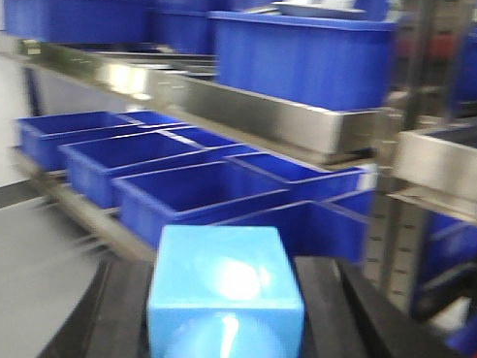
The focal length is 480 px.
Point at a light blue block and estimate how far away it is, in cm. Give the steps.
Pixel: (224, 320)
Endpoints: (147, 318), (304, 318)
Apparent span = 304 − 147 = 157 px
Real span ≈ 3.0 cm
Distance = focal length × real span ÷ apparent span = 480 × 3.0 ÷ 157 = 9.2 cm
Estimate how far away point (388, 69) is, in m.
0.856
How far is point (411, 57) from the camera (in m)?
0.789
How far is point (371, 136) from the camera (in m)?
0.861
